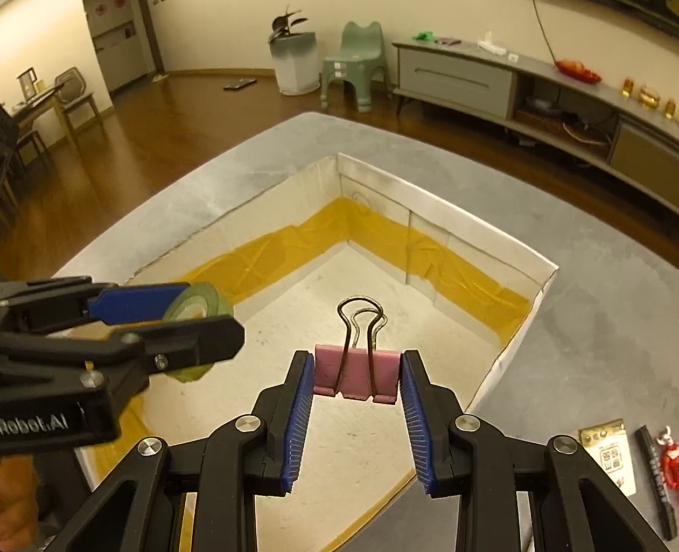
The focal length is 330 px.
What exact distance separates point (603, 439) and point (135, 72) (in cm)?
610.2

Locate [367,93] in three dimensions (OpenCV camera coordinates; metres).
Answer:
(0.151, -1.042, 1.693)

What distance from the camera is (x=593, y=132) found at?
3.467ft

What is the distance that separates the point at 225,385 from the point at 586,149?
1.515 m

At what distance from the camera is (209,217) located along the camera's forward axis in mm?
471

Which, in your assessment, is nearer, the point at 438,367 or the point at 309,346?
the point at 438,367

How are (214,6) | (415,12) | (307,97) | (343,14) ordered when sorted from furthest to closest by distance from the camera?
(214,6)
(307,97)
(343,14)
(415,12)

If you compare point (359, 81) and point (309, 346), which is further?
point (359, 81)

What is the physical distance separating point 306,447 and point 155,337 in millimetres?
189

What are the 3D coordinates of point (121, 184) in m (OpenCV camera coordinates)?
(-1.310, -0.543, 1.631)

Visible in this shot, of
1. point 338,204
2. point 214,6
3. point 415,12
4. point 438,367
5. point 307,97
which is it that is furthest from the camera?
point 214,6

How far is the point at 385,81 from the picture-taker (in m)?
1.798

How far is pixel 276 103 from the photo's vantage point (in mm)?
2061

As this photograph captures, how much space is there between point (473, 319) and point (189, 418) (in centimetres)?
28.0

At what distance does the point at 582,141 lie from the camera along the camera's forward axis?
1.029 m

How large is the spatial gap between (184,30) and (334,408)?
15.008ft

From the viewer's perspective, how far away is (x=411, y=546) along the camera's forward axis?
183 mm

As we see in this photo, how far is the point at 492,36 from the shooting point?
1.232m

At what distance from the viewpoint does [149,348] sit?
0.322 ft

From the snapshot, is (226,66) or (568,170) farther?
(226,66)

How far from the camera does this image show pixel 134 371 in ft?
0.289

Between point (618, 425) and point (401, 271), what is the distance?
0.869 ft

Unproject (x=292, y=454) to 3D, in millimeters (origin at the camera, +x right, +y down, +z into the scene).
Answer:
(-12, 45, 75)
